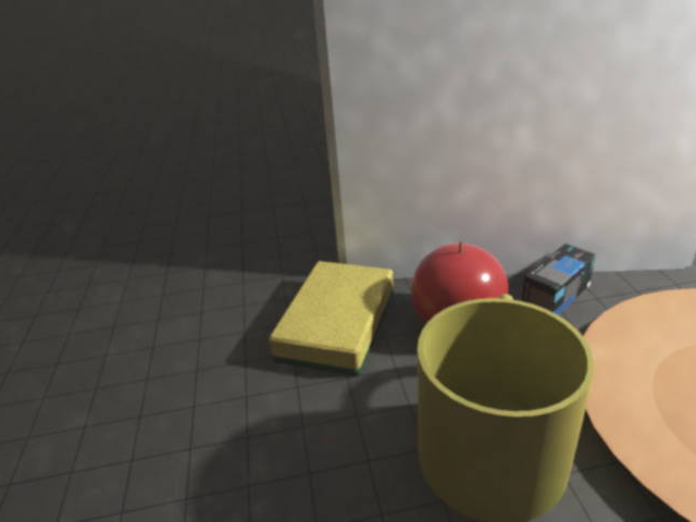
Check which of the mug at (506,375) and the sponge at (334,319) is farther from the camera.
The sponge.

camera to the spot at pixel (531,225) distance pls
~47.0 centimeters.

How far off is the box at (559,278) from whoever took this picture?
~43.0 centimeters.

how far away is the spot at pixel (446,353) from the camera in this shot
~33.9 centimeters.

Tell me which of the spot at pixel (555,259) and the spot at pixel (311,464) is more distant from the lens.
The spot at pixel (555,259).

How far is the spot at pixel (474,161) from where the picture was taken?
~44.0 centimeters.

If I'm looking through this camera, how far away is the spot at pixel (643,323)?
~41.1 centimeters.

